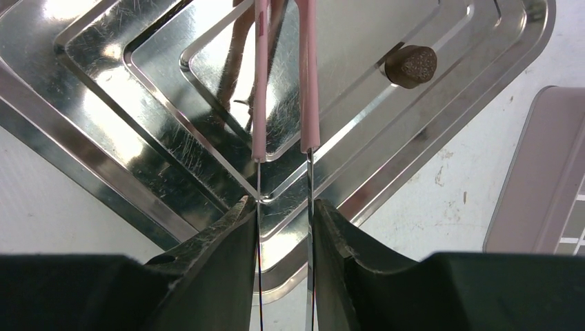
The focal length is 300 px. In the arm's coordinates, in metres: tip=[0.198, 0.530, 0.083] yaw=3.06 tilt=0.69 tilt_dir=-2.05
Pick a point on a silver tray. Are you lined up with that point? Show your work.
Silver tray: pixel (121, 103)
Going straight down, the gripper lands at: (257, 169)
Gap right in the picture ≈ -0.079 m
Gap up in the picture ≈ 0.047 m
Picture right, in the arm's axes = (cos(yaw), sin(yaw)) = (cos(3.06), sin(3.06)) = (-0.997, 0.082)
Picture up, in the arm's axes = (-sin(yaw), cos(yaw)) = (-0.082, -0.997)
Move = gap right · picture right + gap up · picture up = -0.079 · (-0.997, 0.082) + 0.047 · (-0.082, -0.997) = (0.075, -0.053) m
Target = tip + move = (0.198, 0.530) + (0.075, -0.053) = (0.273, 0.477) m
Length of the move = √(0.075² + (-0.053)²) = 0.092 m
Lined up (within 0.02 m)? 0.092 ≥ 0.02, so no
